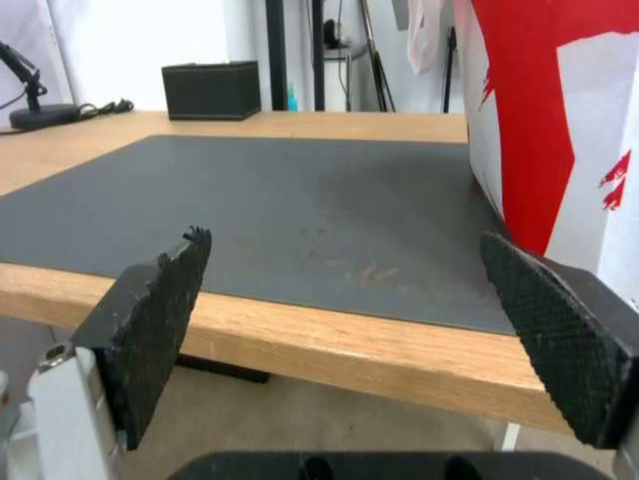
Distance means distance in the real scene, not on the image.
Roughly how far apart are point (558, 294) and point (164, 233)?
34.2 cm

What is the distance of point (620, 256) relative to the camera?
0.611 feet

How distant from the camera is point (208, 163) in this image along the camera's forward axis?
1.684 ft

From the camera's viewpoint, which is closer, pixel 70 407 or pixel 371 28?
pixel 70 407

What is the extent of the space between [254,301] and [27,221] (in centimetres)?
31.2

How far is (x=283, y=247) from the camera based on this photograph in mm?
312

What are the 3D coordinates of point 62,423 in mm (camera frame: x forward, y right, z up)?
(60, -48, -26)

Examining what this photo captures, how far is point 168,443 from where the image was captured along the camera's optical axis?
43.81 inches

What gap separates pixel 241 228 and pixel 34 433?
0.285m

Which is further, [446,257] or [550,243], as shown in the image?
[446,257]

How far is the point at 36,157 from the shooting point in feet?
1.924

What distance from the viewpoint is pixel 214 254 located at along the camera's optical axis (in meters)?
0.305

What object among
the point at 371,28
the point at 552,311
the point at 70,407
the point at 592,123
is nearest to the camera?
the point at 70,407

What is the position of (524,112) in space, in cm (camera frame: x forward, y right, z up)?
(21.9, 13.7, 6.4)

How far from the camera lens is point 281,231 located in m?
0.335

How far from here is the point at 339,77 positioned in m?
1.859

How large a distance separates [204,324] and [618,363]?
0.232m

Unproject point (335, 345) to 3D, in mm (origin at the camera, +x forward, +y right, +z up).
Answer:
(225, 10, -56)

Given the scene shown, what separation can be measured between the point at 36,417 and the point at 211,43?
926mm

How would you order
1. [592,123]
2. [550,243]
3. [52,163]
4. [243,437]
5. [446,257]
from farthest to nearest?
[243,437] → [52,163] → [446,257] → [550,243] → [592,123]

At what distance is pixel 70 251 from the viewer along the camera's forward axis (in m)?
0.317

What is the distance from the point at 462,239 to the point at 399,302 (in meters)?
0.106

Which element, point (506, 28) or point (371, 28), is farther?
point (371, 28)
